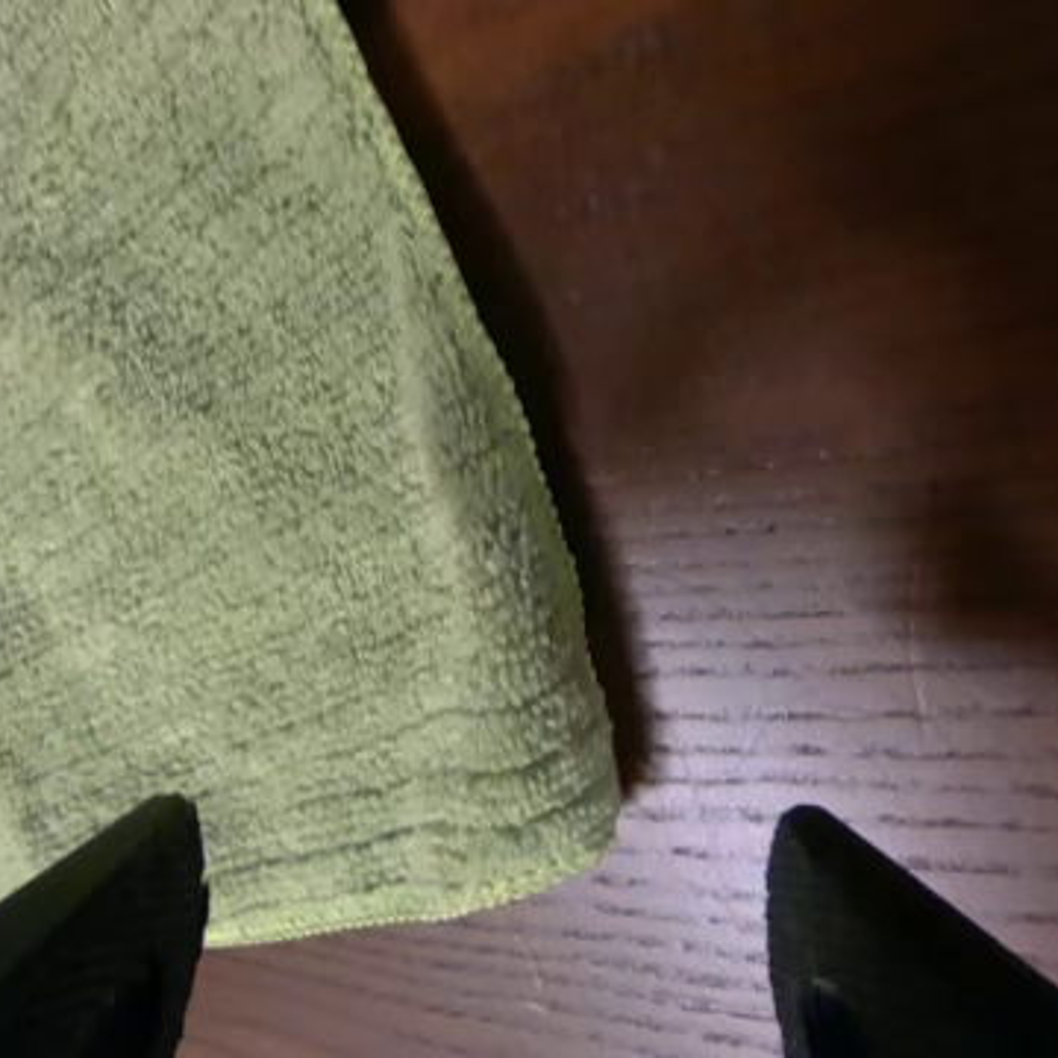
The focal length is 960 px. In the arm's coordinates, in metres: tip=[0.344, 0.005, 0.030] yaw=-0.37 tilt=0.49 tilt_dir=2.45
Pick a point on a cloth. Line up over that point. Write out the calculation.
Cloth: pixel (57, 533)
Where the gripper would land: (596, 733)
Error right in the picture ≈ -0.104 m
Error up in the picture ≈ 0.011 m
Picture right, in the arm's axes = (cos(yaw), sin(yaw)) = (cos(-0.37), sin(-0.37)) = (0.932, -0.362)
Picture up, in the arm's axes = (-sin(yaw), cos(yaw)) = (0.362, 0.932)
Move = error right × picture right + error up × picture up = -0.104 × (0.932, -0.362) + 0.011 × (0.362, 0.932) = (-0.093, 0.048) m
Target = tip + move = (0.344, 0.005) + (-0.093, 0.048) = (0.251, 0.053) m
Length of the move = √((-0.093)² + 0.048²) = 0.105 m
Lined up before the move (within 0.02 m)? 0.105 ≥ 0.02, so no
